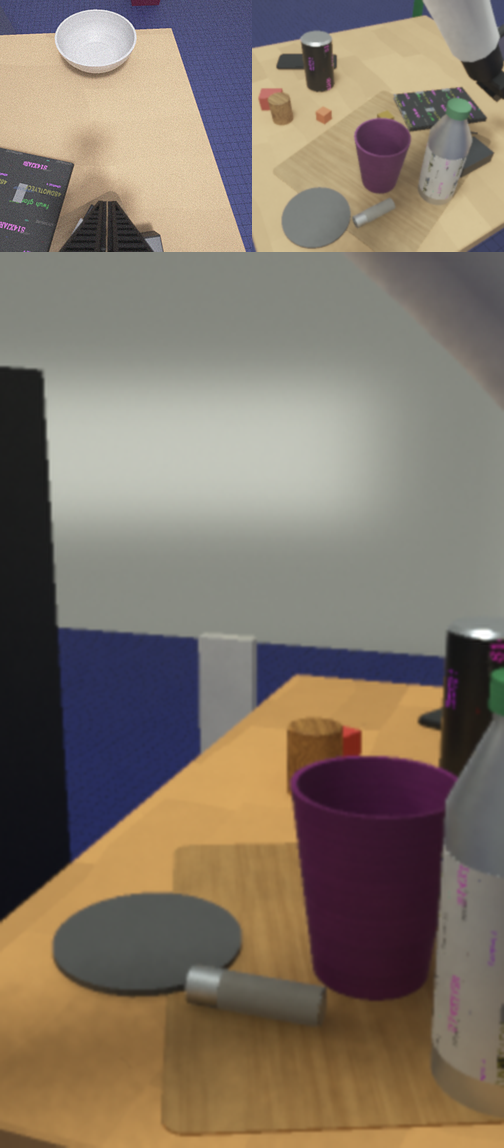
Query: Range to the bowl at (95, 40)?
Result: 0.294 meters
Query: From this vantage point, how far off is point (135, 61)?
Result: 0.289 meters
Query: How much distance separates the camera from the book at (5, 207)?
Result: 0.170 meters
